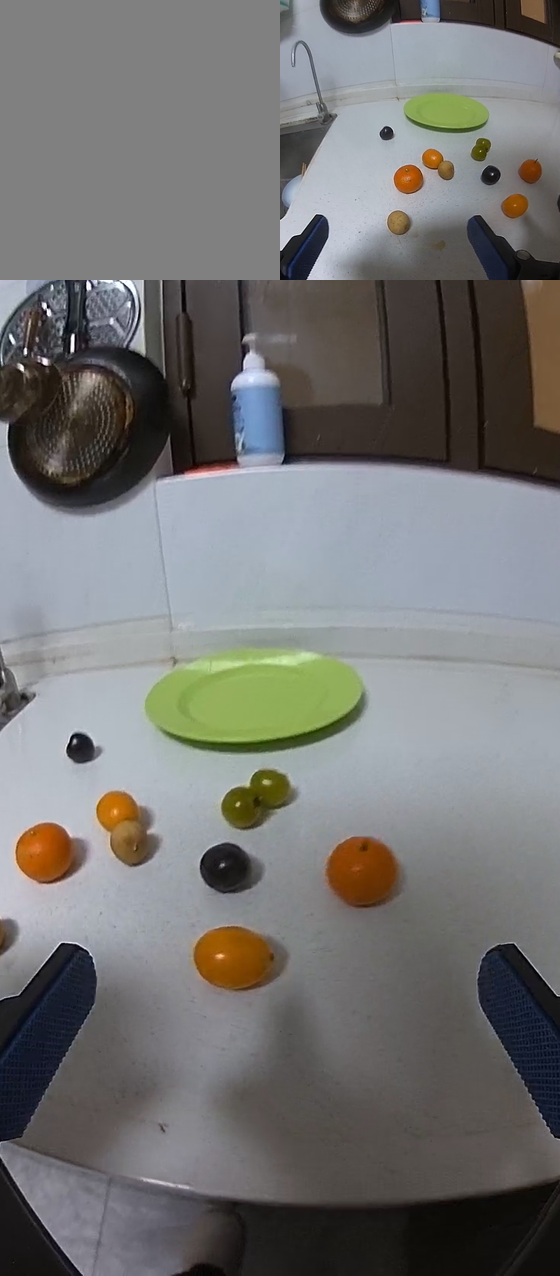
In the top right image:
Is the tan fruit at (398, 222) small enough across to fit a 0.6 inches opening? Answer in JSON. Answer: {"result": false}
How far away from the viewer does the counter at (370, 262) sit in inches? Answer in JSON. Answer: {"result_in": 7.4}
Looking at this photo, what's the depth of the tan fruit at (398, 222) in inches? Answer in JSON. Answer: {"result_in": 8.0}
